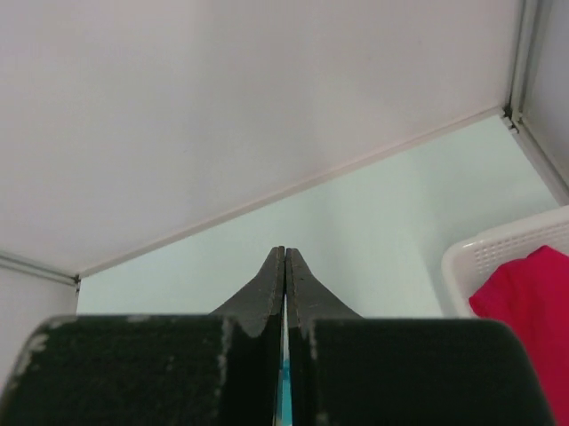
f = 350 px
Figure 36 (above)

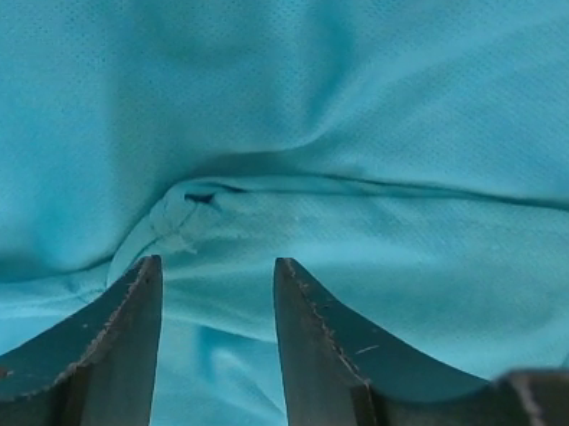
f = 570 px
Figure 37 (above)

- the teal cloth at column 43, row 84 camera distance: 0.172 metres.
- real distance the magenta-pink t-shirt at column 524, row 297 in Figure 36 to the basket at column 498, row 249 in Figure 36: 0.073 metres.
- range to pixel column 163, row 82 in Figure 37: 0.175 metres.
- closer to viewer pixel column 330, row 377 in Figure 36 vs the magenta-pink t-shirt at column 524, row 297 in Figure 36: Pixel column 330, row 377 in Figure 36.
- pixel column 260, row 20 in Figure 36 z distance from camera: 0.463 metres.
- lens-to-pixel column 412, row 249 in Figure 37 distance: 0.197 metres.
